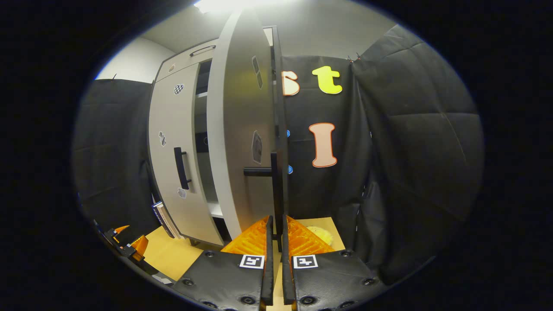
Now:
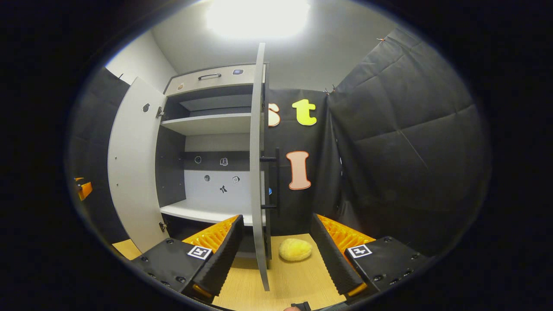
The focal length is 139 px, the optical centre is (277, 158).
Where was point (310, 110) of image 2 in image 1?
[334, 78]
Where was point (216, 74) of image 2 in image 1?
[210, 46]
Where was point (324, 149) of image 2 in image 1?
[352, 122]
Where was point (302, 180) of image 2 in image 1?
[327, 157]
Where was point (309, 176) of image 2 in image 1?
[334, 151]
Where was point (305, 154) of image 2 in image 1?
[330, 127]
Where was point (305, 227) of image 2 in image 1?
[327, 210]
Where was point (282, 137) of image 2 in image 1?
[303, 107]
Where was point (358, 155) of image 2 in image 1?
[392, 133]
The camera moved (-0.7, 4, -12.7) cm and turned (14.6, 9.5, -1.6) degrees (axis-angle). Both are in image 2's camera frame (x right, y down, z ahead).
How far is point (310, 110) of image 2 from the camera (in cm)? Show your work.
Match in image 1: (334, 78)
Lens distortion: too large to triangulate
Depth ≈ 114.9 cm
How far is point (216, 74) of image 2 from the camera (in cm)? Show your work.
Match in image 1: (210, 46)
Lens distortion: too large to triangulate
Depth ≈ 47.9 cm
